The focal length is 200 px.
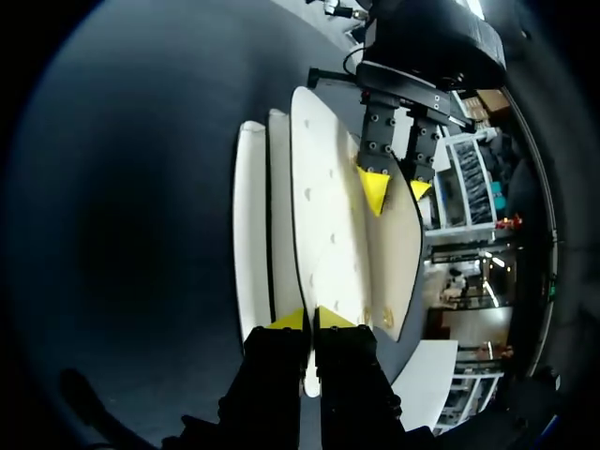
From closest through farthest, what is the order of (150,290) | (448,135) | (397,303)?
(150,290), (397,303), (448,135)

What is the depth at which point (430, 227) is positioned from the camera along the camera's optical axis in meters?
2.08

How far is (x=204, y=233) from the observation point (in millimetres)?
117

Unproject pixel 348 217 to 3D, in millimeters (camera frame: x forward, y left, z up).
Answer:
(156, -30, 12)

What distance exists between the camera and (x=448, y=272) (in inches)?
123.64

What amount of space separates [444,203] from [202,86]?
268.2 cm

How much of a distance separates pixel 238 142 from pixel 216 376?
0.18m

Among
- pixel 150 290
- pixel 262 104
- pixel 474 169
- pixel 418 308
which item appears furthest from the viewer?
pixel 474 169

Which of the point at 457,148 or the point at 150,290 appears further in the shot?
the point at 457,148

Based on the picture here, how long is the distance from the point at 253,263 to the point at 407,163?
0.15 meters

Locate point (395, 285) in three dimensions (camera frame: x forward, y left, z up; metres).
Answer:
(0.144, -0.067, -0.042)

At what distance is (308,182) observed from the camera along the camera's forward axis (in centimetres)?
12.1

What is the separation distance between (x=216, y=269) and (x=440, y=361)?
60.7cm

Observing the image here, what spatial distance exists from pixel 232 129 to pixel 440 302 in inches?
177.53

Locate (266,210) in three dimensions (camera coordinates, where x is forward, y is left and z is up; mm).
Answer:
(149, 33, 17)

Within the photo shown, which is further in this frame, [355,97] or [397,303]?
[355,97]

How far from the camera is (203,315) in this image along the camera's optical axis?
4.25 inches

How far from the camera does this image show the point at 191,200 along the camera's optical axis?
0.11 meters

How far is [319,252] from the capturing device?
12.1cm

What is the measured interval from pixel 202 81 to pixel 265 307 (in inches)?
7.67

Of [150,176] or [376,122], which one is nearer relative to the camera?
[150,176]

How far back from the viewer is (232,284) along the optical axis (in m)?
0.13

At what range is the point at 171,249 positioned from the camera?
0.325 feet
